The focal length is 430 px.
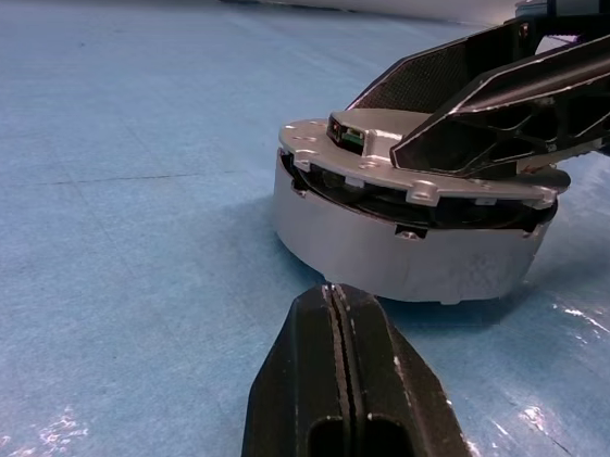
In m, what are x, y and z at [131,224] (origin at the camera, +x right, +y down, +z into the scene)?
(-0.064, -0.001, 0.155)

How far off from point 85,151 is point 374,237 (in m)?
0.144

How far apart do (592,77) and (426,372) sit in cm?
8.0

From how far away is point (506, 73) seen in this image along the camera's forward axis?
0.343 ft

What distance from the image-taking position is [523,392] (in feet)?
0.422

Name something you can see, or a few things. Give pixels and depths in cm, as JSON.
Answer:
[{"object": "motor housing", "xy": [410, 249], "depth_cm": 12.0}]

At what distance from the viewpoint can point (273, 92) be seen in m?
0.310

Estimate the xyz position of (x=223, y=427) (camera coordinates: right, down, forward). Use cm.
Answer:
(-2.0, 4.8, 10.0)

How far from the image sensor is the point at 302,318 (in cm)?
8.1

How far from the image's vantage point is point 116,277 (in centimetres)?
13.2

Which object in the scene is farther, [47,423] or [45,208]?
[45,208]

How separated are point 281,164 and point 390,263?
50mm

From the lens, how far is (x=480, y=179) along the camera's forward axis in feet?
0.387

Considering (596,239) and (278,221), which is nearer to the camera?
(278,221)

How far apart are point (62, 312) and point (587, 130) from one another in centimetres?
14.5

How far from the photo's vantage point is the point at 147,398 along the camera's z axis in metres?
0.101

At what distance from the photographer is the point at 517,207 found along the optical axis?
12.2 cm

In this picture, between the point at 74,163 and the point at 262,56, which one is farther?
the point at 262,56
